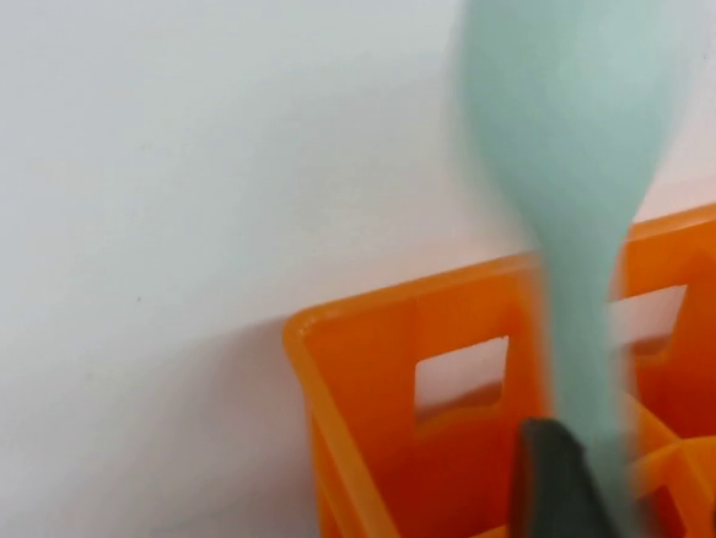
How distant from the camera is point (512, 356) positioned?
245 millimetres

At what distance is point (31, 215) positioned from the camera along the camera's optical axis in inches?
7.25

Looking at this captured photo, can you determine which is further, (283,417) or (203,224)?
(283,417)

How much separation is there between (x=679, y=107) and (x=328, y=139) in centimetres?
10.4

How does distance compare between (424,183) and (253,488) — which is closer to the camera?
(424,183)

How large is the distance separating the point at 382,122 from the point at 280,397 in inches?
4.03

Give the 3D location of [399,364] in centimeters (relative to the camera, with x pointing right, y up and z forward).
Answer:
(1.3, -3.0, 23.3)

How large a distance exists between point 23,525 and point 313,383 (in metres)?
0.12

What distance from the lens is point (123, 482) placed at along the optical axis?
248 mm

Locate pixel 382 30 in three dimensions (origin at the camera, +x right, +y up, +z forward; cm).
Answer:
(0.6, 6.0, 18.9)

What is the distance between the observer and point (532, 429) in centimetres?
10.5

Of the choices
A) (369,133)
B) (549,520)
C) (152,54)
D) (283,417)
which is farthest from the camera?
(283,417)

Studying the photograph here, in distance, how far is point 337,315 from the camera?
218 millimetres

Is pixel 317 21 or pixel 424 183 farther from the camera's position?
pixel 424 183

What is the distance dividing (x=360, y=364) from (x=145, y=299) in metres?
0.07

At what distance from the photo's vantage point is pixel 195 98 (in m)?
0.18

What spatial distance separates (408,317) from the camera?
0.23m

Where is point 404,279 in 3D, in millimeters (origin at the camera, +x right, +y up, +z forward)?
(15, -3, 240)

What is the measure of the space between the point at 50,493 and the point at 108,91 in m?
0.14

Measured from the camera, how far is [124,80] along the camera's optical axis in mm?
174

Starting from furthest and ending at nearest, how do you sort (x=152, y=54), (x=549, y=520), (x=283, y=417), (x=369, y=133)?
(x=283, y=417), (x=369, y=133), (x=152, y=54), (x=549, y=520)

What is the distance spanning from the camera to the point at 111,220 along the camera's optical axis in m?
0.19

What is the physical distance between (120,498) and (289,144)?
0.454 ft
